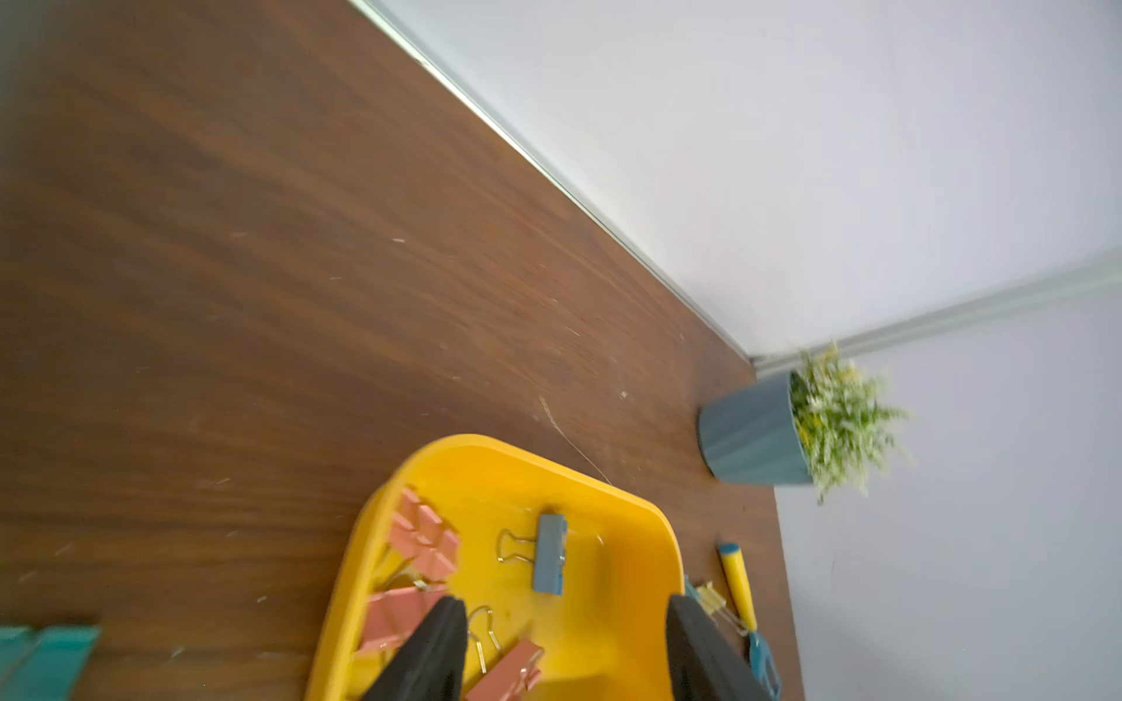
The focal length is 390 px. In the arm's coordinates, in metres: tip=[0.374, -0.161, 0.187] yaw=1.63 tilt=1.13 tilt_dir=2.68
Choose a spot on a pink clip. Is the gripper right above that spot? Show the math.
Pink clip: pixel (516, 673)
Spot straight below the gripper: (325, 589)
Offset right in the picture ≈ 0.114 m
Offset up in the picture ≈ -0.046 m
Picture right, in the arm's axes = (cos(yaw), sin(yaw)) = (cos(1.63), sin(1.63)) = (-0.059, 0.998)
Picture up, in the arm's axes = (-sin(yaw), cos(yaw)) = (-0.998, -0.059)
Move = offset right · picture right + offset up · picture up = 0.114 · (-0.059, 0.998) + (-0.046) · (-0.998, -0.059) = (0.039, 0.116) m
Target = tip + move = (0.374, -0.161) + (0.039, 0.116) = (0.413, -0.045) m
Distance to move = √(0.039² + 0.116²) = 0.122 m
Lined up (within 0.02 m)? 0.122 ≥ 0.02, so no
